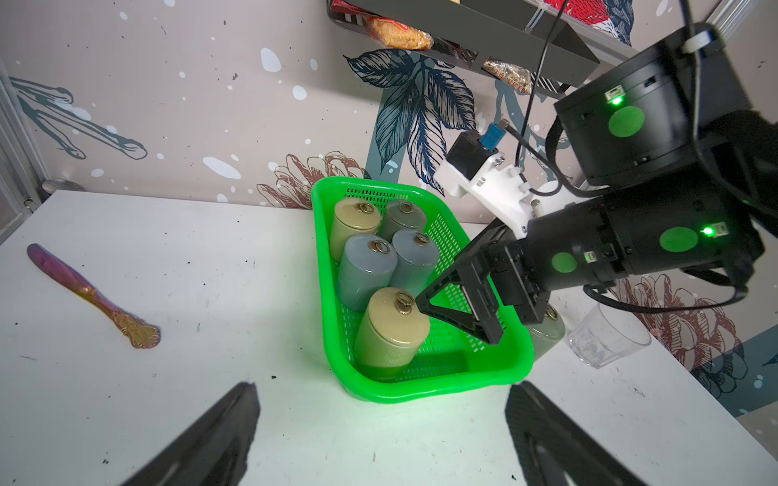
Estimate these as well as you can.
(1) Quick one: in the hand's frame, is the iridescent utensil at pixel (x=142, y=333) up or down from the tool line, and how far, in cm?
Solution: 14.8 cm down
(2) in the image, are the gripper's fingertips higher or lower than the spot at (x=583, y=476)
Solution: Higher
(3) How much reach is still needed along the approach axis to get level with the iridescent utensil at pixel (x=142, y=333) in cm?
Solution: 17.3 cm
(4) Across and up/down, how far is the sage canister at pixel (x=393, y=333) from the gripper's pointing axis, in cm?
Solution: 1.0 cm right and 13.6 cm down
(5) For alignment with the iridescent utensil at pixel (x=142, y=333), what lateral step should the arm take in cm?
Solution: 28.1 cm left
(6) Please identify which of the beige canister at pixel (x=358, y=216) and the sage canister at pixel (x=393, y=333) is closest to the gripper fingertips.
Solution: The sage canister
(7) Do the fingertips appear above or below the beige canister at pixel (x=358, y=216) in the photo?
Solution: Below
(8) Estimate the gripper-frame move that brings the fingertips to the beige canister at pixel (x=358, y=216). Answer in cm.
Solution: 4.2 cm left, 8.2 cm down and 34.4 cm forward
